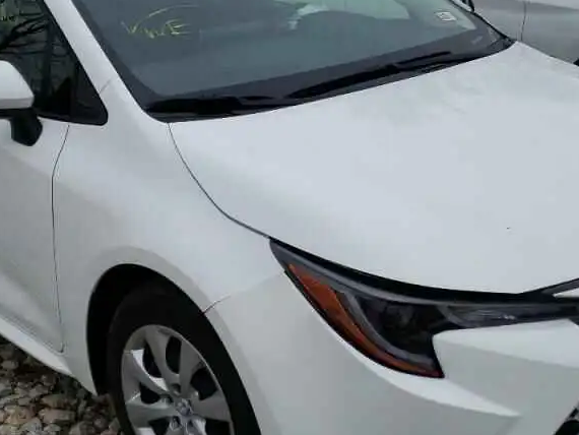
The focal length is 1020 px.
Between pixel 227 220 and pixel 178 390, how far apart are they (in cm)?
52

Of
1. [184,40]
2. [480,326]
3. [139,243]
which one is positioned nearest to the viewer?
[480,326]

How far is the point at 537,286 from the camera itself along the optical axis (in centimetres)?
218

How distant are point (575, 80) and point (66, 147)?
1600 mm

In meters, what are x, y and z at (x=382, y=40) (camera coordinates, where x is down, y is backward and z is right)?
(-0.57, -3.28, 0.30)

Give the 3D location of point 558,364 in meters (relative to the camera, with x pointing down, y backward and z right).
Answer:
(0.30, -2.10, 0.55)

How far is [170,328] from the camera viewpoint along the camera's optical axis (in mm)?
2553

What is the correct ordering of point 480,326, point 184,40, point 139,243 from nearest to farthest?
point 480,326
point 139,243
point 184,40

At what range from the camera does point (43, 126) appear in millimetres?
2942

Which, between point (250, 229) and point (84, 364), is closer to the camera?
point (250, 229)

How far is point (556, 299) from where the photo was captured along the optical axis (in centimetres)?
218

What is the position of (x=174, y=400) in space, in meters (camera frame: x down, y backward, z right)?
(0.48, -2.68, -0.30)

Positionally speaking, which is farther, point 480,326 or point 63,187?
point 63,187

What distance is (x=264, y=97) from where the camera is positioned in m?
2.82

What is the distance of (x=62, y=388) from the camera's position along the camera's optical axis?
11.6 ft

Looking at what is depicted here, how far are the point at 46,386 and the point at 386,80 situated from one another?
5.24ft

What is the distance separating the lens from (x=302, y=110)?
2779 mm

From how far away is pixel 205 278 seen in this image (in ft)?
7.82

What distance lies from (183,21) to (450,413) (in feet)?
5.03

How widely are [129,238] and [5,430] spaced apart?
1.11 meters

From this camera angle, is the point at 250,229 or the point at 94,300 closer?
the point at 250,229

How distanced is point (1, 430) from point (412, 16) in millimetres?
1940

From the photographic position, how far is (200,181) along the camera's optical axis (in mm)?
2498
